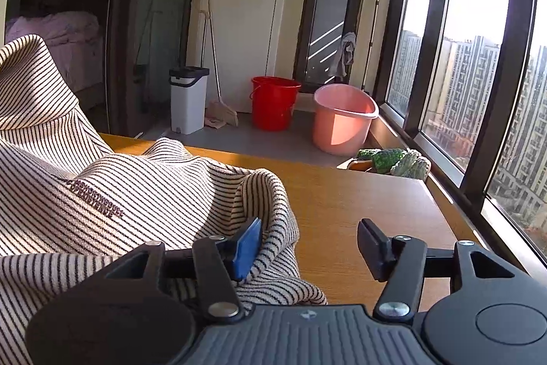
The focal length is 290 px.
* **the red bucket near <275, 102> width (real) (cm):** 28.5
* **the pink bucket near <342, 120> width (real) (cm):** 34.3
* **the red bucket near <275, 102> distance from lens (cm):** 183.4
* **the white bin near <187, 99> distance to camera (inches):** 61.6
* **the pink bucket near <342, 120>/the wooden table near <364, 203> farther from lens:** pink bucket
